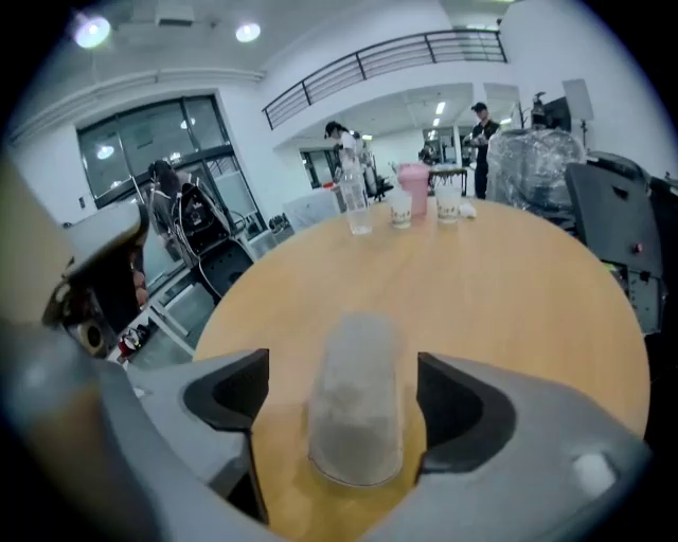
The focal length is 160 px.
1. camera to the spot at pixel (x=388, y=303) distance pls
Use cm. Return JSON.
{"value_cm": 22.8}
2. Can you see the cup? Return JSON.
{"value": true}
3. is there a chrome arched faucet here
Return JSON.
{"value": false}
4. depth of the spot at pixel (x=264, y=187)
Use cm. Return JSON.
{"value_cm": 381.7}
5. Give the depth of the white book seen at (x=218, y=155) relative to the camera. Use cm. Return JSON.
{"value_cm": null}
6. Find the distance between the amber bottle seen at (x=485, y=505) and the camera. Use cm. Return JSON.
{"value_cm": null}
